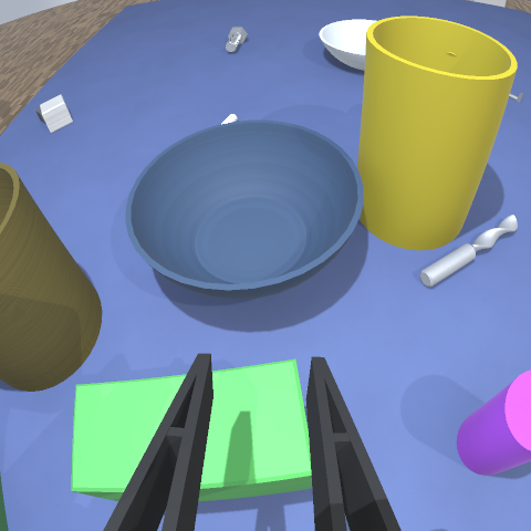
1. Approach-axis distance from fingertips to the bowl at pixel (245, 208), please.
0.168m.
2. Is the mug at pixel (6, 289) beyond where the jaws end up after a 0.02m advance along their pointing direction? Yes or no?
Yes.
3. From the tips of the fingers, how far forward along the approach axis is the drill bit at pixel (466, 253)?
0.119m.
4. Tell me the horizontal and vertical moves to align the end effector with the mug at pixel (427, 126).
Right 0.070m / up 0.049m.
5. Along the gripper's forward direction, how far do the fingertips have left to the cylinder at pixel (518, 424)?
0.007m.
6. Gripper pointing at the mug at pixel (6, 289) with under 0.05m of offset from its axis? Yes or no?
No.
7. Determine whether the gripper is lined up with the block at pixel (237, 441) to a tolerance of 0.01m. Yes or no?
No.
